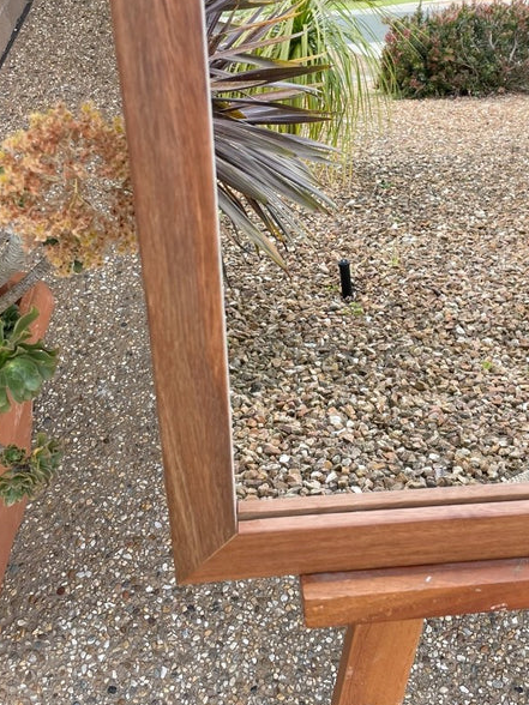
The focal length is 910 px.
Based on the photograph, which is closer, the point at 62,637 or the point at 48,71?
the point at 62,637

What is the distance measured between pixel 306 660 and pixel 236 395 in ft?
2.21

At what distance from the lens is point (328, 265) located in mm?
1071

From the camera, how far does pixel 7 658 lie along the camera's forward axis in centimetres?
133

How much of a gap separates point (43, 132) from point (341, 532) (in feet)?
1.60

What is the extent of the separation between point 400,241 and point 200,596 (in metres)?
0.68

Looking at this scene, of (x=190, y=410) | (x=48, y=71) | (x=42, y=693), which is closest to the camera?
(x=190, y=410)

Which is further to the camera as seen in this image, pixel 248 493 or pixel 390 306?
pixel 390 306

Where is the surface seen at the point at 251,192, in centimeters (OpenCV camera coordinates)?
(-2, -18, 103)

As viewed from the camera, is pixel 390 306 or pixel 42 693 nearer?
pixel 390 306

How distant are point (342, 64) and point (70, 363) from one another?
3.14 ft

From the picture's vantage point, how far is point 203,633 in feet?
4.46

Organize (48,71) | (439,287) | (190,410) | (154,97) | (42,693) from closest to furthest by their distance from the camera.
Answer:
(154,97)
(190,410)
(439,287)
(42,693)
(48,71)

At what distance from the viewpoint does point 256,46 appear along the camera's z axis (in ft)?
3.70

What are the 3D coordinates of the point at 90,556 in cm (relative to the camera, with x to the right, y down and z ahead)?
(-26, 31, 145)

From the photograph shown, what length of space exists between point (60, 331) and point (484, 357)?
1.13m

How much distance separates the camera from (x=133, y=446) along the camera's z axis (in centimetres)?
161

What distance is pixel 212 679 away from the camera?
1311 millimetres

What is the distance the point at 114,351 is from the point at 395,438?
101cm

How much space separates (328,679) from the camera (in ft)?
4.32

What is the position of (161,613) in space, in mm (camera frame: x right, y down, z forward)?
(-148, 376, 1385)

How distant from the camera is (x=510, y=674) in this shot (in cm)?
131

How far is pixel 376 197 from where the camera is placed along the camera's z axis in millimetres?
1013
